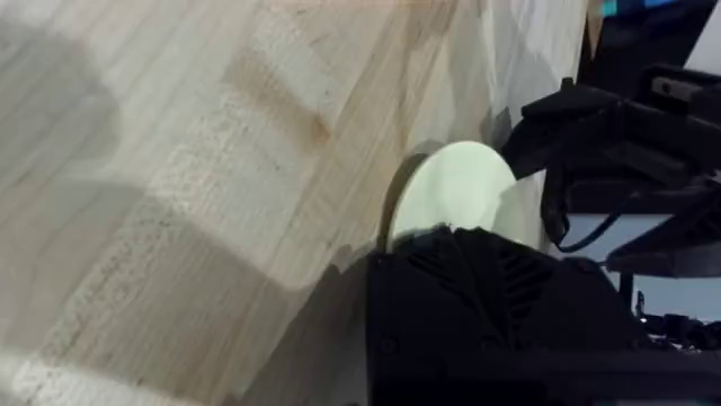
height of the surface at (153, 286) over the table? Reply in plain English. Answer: Its height is 0.0 inches.
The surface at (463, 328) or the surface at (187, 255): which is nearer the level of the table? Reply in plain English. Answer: It's the surface at (187, 255).
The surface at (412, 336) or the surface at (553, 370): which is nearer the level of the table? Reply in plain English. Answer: The surface at (412, 336) is lower.
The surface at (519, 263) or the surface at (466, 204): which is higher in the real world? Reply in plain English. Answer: It's the surface at (519, 263).
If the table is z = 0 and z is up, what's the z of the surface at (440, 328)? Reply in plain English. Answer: It's 2.2 inches up.
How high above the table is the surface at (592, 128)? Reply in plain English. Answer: Its height is 2.4 inches.
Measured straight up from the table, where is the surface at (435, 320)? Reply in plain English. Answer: It's 2.1 inches up.
